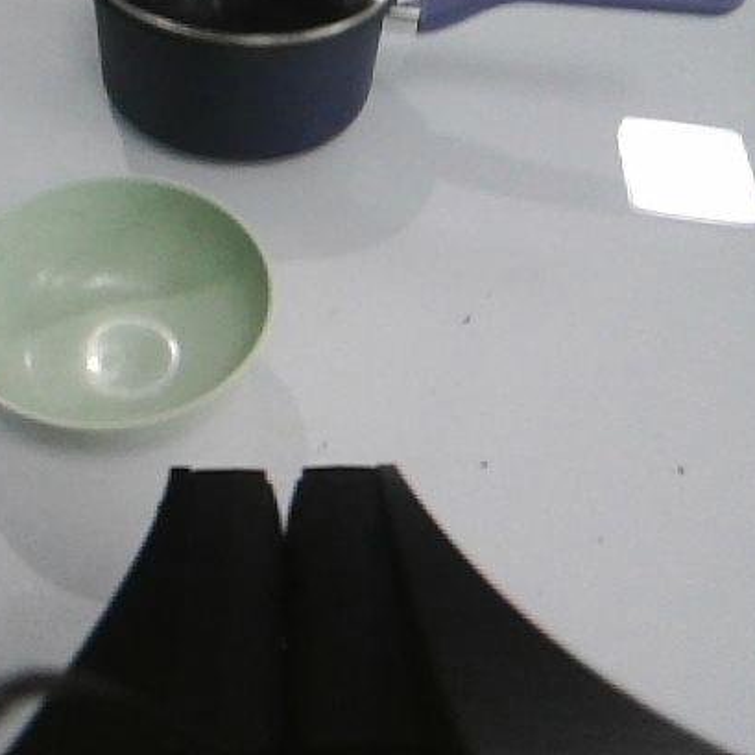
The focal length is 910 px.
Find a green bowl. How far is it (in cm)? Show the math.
Location: (107, 303)
Edge pixels: (106, 179), (106, 429)
Span in pixels = 429 − 179 = 250 px
True span ≈ 11.5 cm
Distance from the camera = focal length × true span / span in pixels = 910 × 11.5 / 250 = 41.9 cm
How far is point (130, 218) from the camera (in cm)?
43.3
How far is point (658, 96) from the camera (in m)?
0.570
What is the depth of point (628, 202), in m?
0.510
